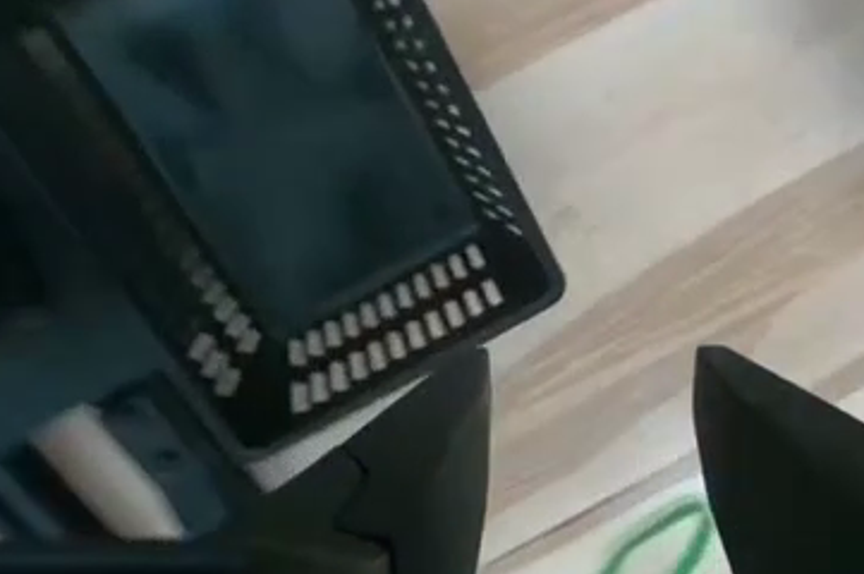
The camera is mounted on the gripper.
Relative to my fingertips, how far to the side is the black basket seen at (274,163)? About 96 millimeters to the left, I think.
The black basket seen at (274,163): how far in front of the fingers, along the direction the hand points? Looks like 156 millimeters.
